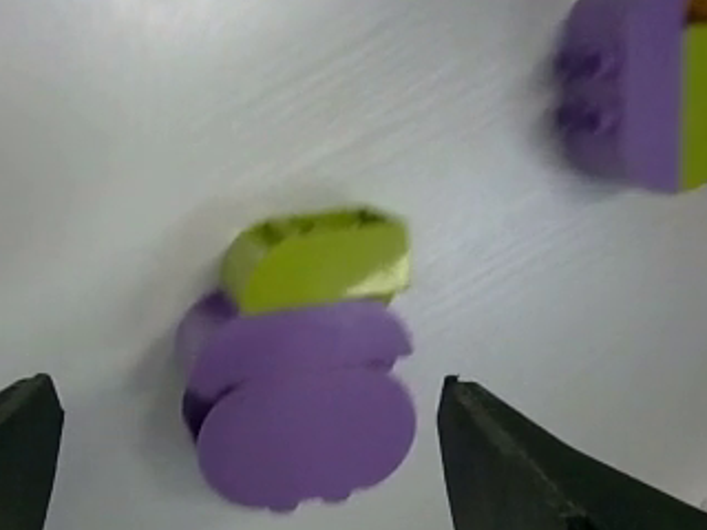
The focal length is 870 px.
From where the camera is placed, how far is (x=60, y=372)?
242 millimetres

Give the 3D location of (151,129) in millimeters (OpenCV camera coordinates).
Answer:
(-56, -38, 237)

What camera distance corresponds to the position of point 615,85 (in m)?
0.251

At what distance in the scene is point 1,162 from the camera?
0.741 feet

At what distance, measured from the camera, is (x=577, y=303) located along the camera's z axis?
0.294 metres

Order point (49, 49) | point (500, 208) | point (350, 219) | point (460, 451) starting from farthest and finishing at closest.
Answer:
point (500, 208) → point (350, 219) → point (49, 49) → point (460, 451)

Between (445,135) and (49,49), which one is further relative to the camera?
(445,135)

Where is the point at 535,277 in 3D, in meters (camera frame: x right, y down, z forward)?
(0.059, 0.004, 0.287)

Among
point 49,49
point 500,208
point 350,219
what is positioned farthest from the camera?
point 500,208

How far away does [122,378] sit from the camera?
0.249 meters

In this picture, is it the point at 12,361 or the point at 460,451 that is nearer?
the point at 460,451

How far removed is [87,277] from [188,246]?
30mm

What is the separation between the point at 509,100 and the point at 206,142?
9.5cm

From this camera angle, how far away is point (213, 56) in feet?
0.784

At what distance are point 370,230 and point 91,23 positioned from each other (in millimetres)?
92

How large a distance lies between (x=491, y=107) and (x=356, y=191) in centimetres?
4.9

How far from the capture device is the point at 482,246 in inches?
10.94

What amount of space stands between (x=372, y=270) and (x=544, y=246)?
7.7 centimetres

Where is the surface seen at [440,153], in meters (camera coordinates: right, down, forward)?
(0.026, -0.034, 0.267)

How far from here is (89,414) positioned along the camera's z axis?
0.248 meters

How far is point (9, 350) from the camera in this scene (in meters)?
0.236

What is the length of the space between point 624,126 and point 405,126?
0.202ft

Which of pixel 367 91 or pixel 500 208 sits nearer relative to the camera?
pixel 367 91
